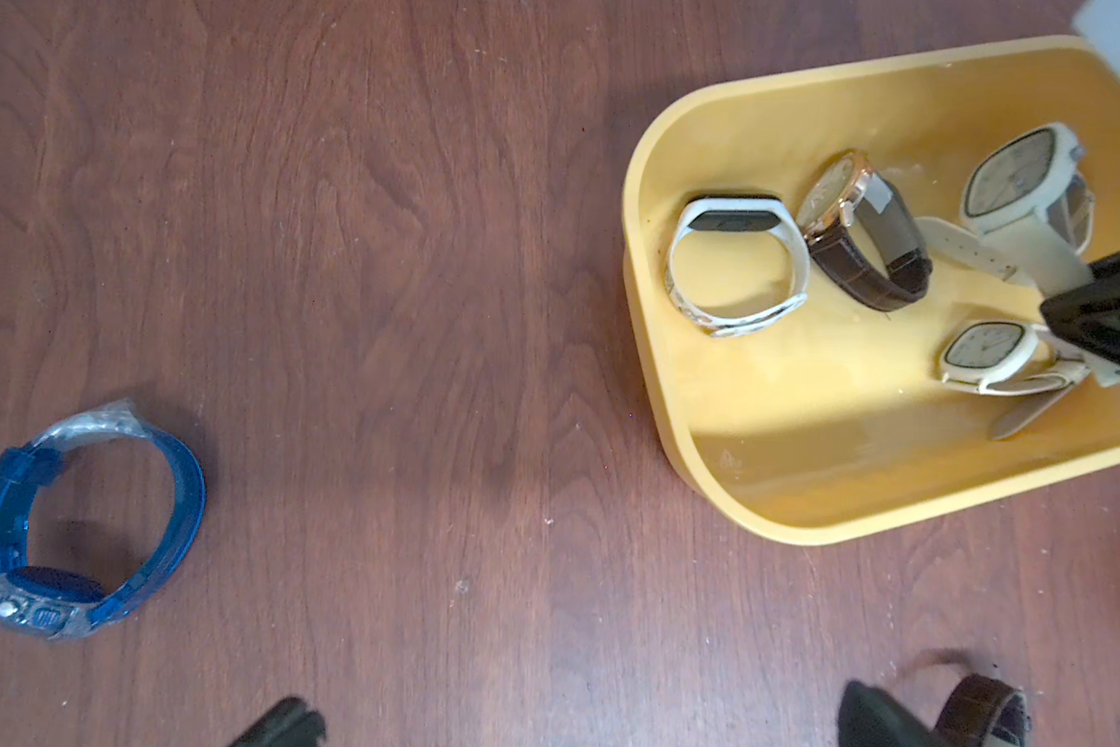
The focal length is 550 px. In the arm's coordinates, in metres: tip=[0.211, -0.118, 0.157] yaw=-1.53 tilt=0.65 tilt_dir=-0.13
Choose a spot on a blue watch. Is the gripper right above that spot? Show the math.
Blue watch: pixel (51, 602)
Spot straight below the gripper: (545, 574)
Offset right in the image ≈ -0.171 m
Offset up in the image ≈ -0.002 m
Image right, in the arm's axes = (cos(yaw), sin(yaw)) = (cos(-1.53), sin(-1.53)) = (0.041, -0.999)
Image up, in the arm's axes = (-sin(yaw), cos(yaw)) = (0.999, 0.041)
Move = offset right × image right + offset up × image up = -0.171 × (0.041, -0.999) + (-0.002) × (0.999, 0.041) = (-0.009, 0.171) m
Target = tip + move = (0.211, -0.118) + (-0.009, 0.171) = (0.202, 0.053) m
Distance to move = √((-0.009)² + 0.171²) = 0.171 m
Lined up (within 0.02 m)? 0.171 ≥ 0.02, so no
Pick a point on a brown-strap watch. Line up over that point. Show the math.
Brown-strap watch: pixel (851, 197)
Spot straight below the gripper: (545, 574)
Offset right in the image ≈ 0.137 m
Offset up in the image ≈ 0.158 m
Image right, in the arm's axes = (cos(yaw), sin(yaw)) = (cos(-1.53), sin(-1.53)) = (0.041, -0.999)
Image up, in the arm's axes = (-sin(yaw), cos(yaw)) = (0.999, 0.041)
Move = offset right × image right + offset up × image up = 0.137 × (0.041, -0.999) + 0.158 × (0.999, 0.041) = (0.163, -0.130) m
Target = tip + move = (0.211, -0.118) + (0.163, -0.130) = (0.374, -0.248) m
Distance to move = √(0.163² + (-0.130)²) = 0.208 m
Lined up to begin with (within 0.02 m)? 0.208 ≥ 0.02, so no
